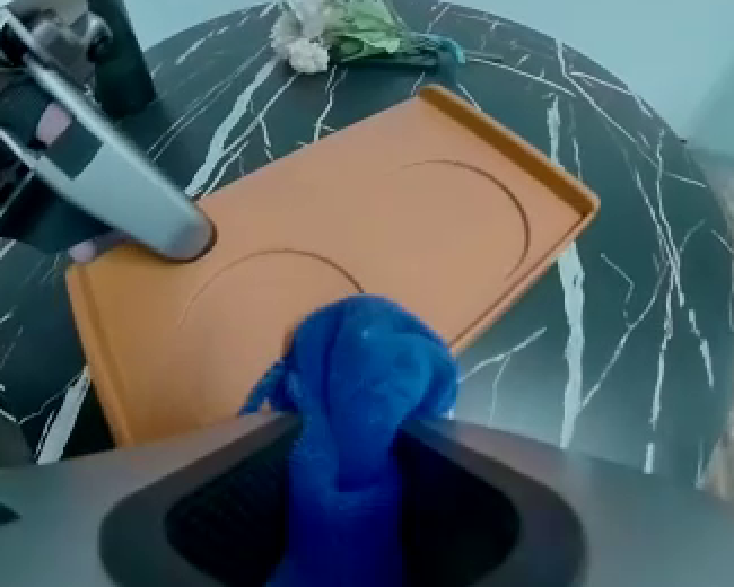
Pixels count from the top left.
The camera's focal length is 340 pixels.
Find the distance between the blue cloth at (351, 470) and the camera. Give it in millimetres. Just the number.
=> 96
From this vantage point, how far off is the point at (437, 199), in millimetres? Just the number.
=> 170
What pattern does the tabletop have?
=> White marble-like veins on black
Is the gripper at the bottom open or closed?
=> The gripper is closed on a blue cloth.
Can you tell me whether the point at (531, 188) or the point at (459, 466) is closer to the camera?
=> point at (459, 466)
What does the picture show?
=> A gripper holds a blue cloth over an orange-brown tray on a dark marbled round table, with another gripper at the tray's left edge and white flowers behind it.
